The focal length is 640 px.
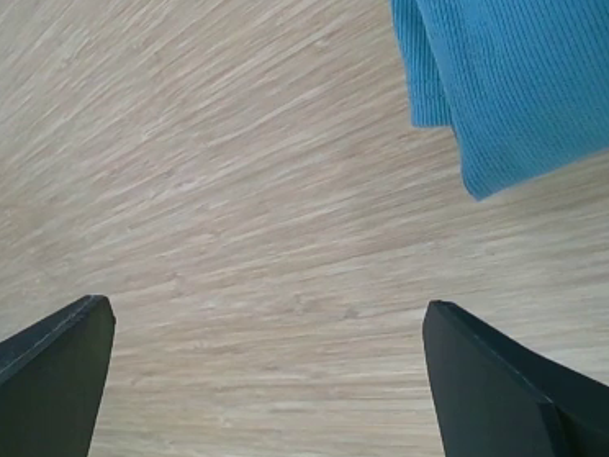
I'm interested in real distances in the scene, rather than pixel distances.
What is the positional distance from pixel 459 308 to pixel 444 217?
0.439ft

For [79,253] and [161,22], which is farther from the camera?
[79,253]

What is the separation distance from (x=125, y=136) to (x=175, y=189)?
61 mm

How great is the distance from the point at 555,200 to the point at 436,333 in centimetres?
11.3

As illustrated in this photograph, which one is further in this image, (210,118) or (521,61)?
(210,118)

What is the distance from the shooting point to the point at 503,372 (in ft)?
0.326

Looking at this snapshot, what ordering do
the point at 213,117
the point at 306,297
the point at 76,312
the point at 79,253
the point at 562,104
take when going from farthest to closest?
the point at 79,253
the point at 213,117
the point at 306,297
the point at 562,104
the point at 76,312

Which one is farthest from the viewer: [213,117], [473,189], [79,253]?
[79,253]

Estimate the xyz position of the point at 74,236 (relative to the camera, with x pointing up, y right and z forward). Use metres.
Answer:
(-0.006, -0.179, 0.491)

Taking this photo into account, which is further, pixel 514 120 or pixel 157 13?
pixel 157 13

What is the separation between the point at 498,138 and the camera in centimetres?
20.1

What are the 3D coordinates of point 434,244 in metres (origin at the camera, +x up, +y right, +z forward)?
(-0.007, 0.054, 0.269)

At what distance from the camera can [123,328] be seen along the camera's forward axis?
463 mm

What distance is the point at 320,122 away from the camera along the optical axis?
0.299 m

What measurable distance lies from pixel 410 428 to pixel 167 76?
234 mm

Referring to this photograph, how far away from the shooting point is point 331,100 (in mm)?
293

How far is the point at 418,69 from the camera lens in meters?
0.230

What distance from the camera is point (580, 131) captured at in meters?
0.193

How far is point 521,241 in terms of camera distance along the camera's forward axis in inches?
9.57

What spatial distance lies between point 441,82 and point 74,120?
1.074 feet

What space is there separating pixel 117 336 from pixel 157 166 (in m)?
0.149

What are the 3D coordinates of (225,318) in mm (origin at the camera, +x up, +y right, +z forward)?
(-53, -47, 376)

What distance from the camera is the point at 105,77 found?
41.9 cm
